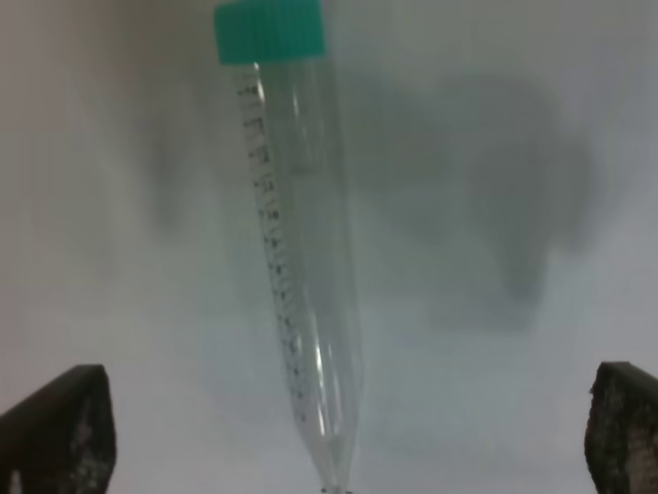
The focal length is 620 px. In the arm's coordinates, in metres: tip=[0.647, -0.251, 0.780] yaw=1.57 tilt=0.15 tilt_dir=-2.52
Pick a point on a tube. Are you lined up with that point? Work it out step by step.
Tube: at (304, 257)
Going straight down, the gripper lands at: (349, 324)
Offset right in the picture ≈ -0.011 m
Offset up in the picture ≈ 0.018 m
Picture right, in the arm's axes = (cos(yaw), sin(yaw)) = (cos(1.57), sin(1.57)) = (0.001, 1.000)
Picture up, in the arm's axes = (-sin(yaw), cos(yaw)) = (-1.000, 0.001)
Move = offset right · picture right + offset up · picture up = -0.011 · (0.001, 1.000) + 0.018 · (-1.000, 0.001) = (-0.018, -0.011) m
New position = tip + move = (0.647, -0.251) + (-0.018, -0.011) = (0.629, -0.262) m
Distance to move = √((-0.018)² + (-0.011)²) = 0.021 m
Lined up (within 0.02 m)? 0.021 ≥ 0.02, so no
